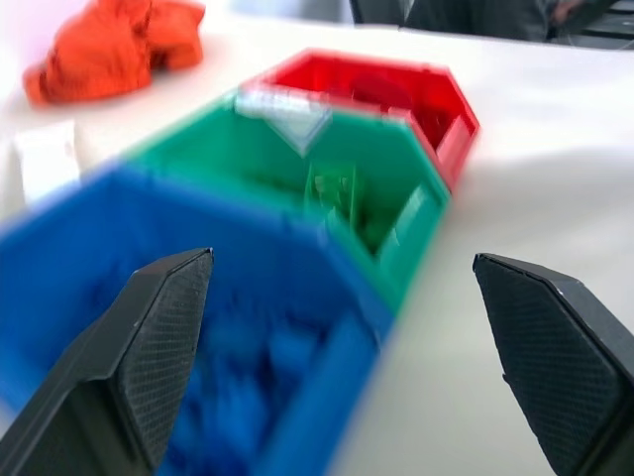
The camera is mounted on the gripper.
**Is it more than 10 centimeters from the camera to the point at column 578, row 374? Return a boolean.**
False

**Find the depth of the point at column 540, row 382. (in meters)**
Approximately 0.07 meters.

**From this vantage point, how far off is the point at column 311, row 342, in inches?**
Approximately 8 inches.

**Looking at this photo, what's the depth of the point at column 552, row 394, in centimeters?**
Approximately 7 centimeters.

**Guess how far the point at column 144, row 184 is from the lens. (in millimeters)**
Approximately 206 millimeters.

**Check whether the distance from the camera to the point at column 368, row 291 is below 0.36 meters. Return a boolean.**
True

